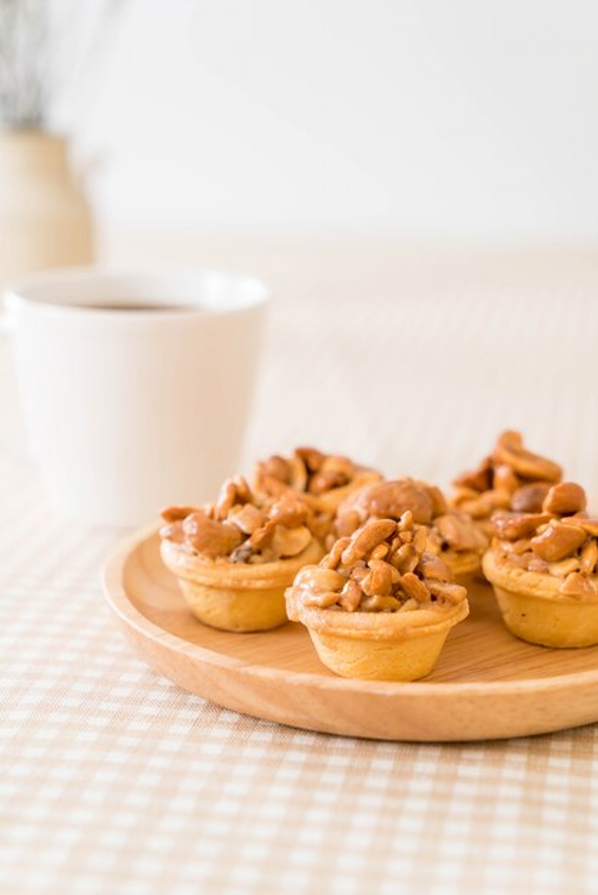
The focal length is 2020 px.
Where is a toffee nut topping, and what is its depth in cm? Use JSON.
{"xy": [379, 572], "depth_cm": 53.1}
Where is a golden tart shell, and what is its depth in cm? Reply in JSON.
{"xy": [236, 586], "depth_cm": 57.4}
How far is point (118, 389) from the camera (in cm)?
70.2
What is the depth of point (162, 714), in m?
0.548
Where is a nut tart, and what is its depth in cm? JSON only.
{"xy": [379, 602], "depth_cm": 53.4}
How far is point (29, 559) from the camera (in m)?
0.681
